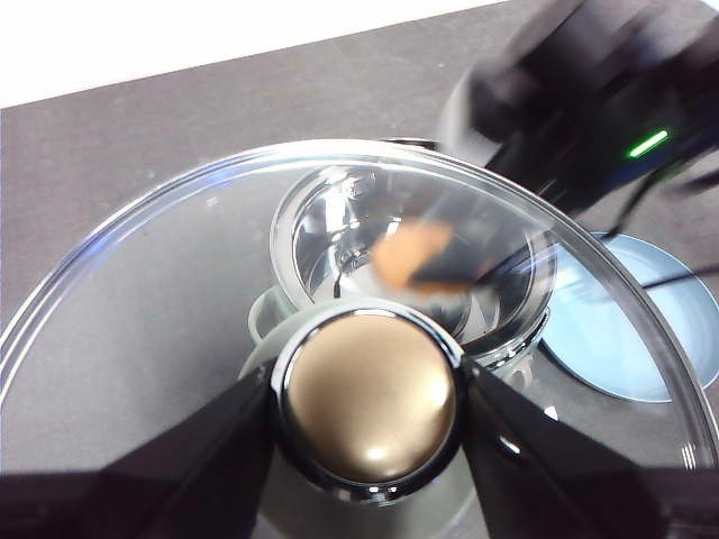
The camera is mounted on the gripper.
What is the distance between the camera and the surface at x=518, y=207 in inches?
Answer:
That's 8.2 inches.
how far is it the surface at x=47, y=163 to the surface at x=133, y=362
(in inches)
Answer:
Estimated: 12.8 inches.
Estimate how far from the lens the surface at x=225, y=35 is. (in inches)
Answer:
The depth is 30.1 inches.
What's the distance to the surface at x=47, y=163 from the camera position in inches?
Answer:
Maybe 25.6 inches.
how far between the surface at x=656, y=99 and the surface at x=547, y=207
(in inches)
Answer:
My estimate is 4.8 inches.
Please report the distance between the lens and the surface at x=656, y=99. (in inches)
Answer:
Close to 10.6 inches.
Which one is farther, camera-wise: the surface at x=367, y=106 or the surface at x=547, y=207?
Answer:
The farther one is the surface at x=367, y=106.
